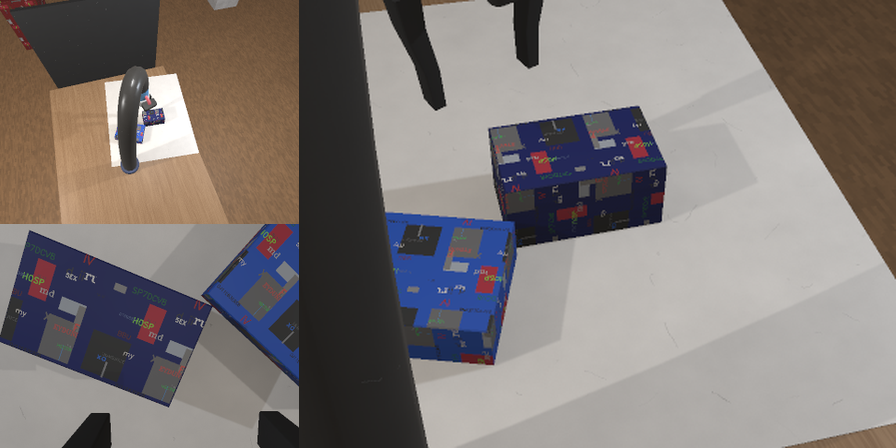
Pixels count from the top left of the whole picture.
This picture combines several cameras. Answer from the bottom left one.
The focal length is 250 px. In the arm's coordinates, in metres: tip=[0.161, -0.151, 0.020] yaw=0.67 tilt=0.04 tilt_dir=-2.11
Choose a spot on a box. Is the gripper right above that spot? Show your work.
Box: at (101, 320)
Going straight down, the gripper lands at: (178, 366)
Gap right in the picture ~ -0.046 m
Gap up in the picture ~ 0.042 m
Picture right, in the arm's axes = (cos(yaw), sin(yaw)) = (cos(0.67), sin(0.67)) = (0.784, 0.621)
Picture up, in the arm's axes = (-sin(yaw), cos(yaw)) = (-0.621, 0.784)
Move = gap right * picture right + gap up * picture up = -0.046 * (0.784, 0.621) + 0.042 * (-0.621, 0.784) = (-0.062, 0.004) m
Goal = tip + move = (0.161, -0.151) + (-0.062, 0.004) = (0.099, -0.147) m
Distance to move = sqrt((-0.062)**2 + 0.004**2) = 0.062 m
Lined up (within 0.02 m)? 0.062 >= 0.02, so no
